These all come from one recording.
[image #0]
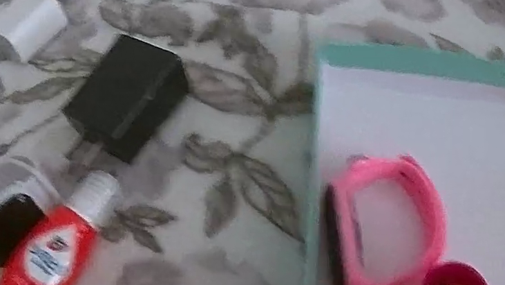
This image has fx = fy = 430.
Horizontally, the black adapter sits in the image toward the left.
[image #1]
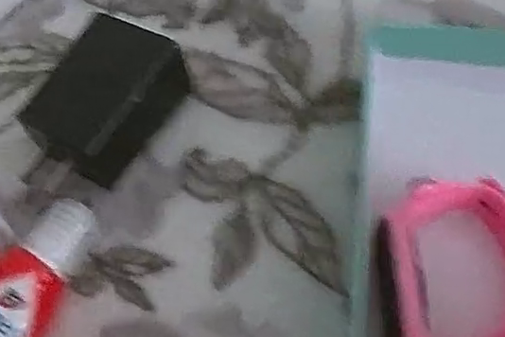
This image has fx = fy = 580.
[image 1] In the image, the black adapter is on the left.
